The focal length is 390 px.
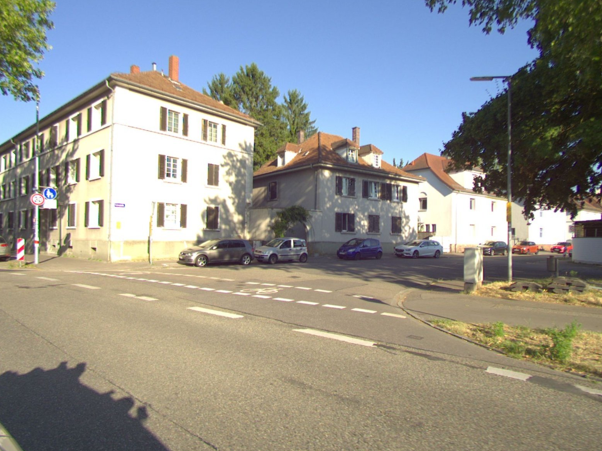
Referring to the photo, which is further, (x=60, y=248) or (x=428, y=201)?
(x=428, y=201)

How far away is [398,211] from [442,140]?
73.3 feet

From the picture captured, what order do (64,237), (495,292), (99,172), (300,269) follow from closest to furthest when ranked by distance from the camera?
(495,292), (300,269), (99,172), (64,237)

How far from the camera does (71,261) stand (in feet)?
68.0

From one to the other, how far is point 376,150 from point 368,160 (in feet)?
3.86

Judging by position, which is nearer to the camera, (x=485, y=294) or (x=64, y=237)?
(x=485, y=294)

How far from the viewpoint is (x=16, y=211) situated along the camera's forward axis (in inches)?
1310

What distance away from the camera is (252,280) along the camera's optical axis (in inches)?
503

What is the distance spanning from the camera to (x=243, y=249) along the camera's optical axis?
21.6 m

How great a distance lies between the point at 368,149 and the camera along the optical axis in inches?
1396

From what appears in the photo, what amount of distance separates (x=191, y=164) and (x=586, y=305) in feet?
70.6

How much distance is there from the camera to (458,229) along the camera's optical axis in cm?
4202

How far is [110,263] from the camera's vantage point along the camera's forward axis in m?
20.0

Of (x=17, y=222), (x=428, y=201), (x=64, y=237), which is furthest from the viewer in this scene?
(x=428, y=201)

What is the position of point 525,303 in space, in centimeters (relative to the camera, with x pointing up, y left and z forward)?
(-173, -507, 886)

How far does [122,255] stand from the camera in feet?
69.1

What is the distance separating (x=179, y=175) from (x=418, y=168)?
29447 mm

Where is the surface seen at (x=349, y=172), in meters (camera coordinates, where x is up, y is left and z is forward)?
(4.25, -4.01, 32.05)

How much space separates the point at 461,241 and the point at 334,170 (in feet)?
63.6

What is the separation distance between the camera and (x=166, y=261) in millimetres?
21193

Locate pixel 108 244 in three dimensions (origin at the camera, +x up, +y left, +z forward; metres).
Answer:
(-1.02, 10.48, 20.67)

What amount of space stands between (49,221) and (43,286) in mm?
19504

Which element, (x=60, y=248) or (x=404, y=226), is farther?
(x=404, y=226)
